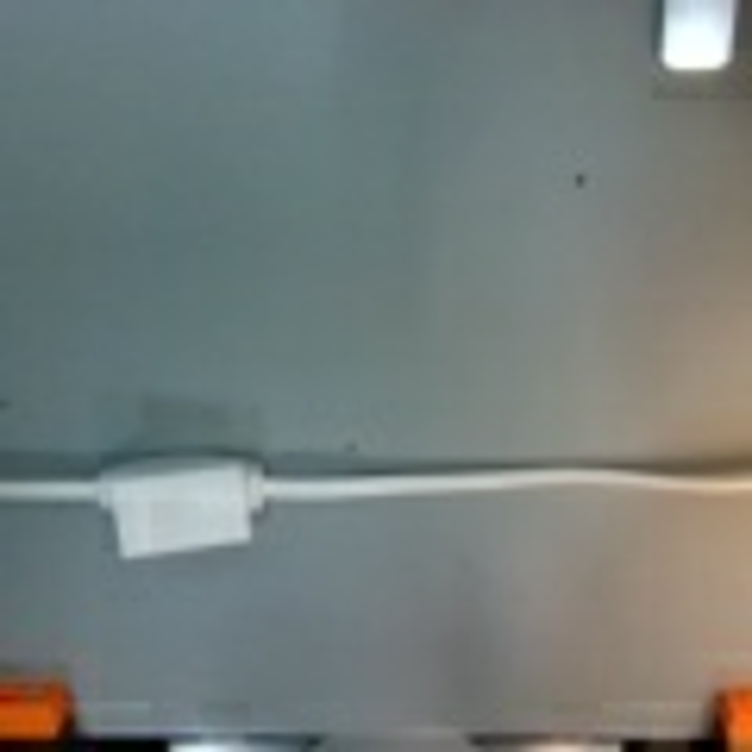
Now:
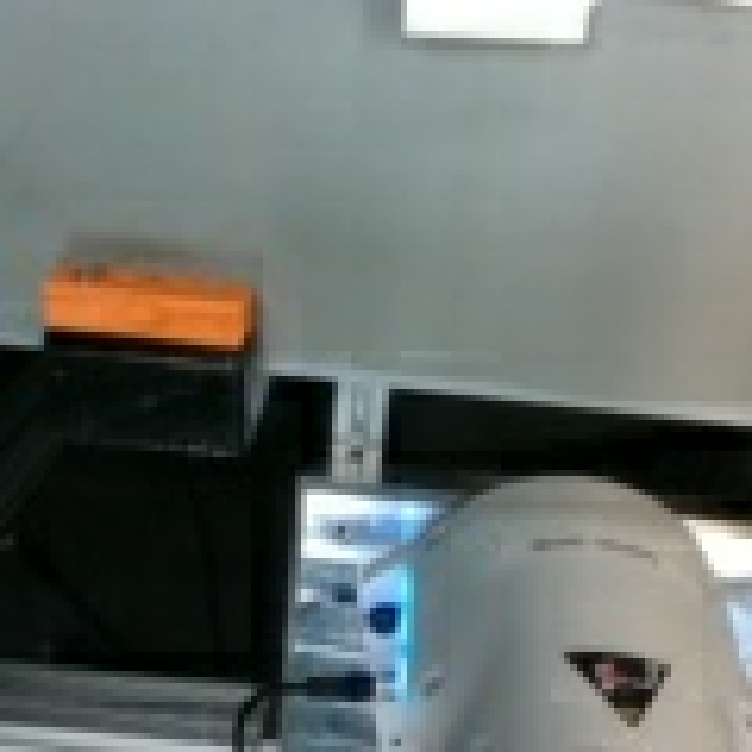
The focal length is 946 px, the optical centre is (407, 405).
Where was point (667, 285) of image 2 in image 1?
[362, 655]
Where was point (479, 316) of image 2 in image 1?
[233, 687]
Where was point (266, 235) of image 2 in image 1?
[67, 652]
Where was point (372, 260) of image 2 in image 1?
[148, 659]
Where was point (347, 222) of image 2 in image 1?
[125, 638]
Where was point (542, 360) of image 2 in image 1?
[286, 711]
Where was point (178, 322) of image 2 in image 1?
[5, 729]
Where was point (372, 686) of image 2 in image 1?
out of view
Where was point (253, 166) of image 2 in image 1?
[51, 610]
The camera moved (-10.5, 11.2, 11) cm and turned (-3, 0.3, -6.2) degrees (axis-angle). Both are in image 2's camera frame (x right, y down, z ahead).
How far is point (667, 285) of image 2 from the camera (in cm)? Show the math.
Match in image 1: (362, 655)
Lens distortion: small
Corrected for the turn = (362, 655) rotated by (3, -0.3, 6.2) degrees = (334, 596)
Parallax in x = 334 - 667 = -333 px
Pixels from centre = 334 - 407 = -73 px
Depth = (focal length * move right - pixels from centre * move ahead) / parallax = (946 * (-10.5) - (-73) * 11) / (-333) = (-9933 - (-803)) / (-333) = -9130 / (-333) = 27.4 cm
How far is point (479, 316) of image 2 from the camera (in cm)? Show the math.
Match in image 1: (233, 687)
Lens distortion: small
Corrected for the turn = (233, 687) rotated by (3, -0.3, 6.2) degrees = (204, 614)
Parallax in y = 614 - 316 = 298 px
Pixels from centre = 614 - 405 = 209 px
Depth = (focal length * move down - pixels from centre * move ahead) / parallax = (946 * 11.2 - 209 * 11) / 298 = (10595.2 - 2299) / 298 = 8296.2 / 298 = 27.8 cm
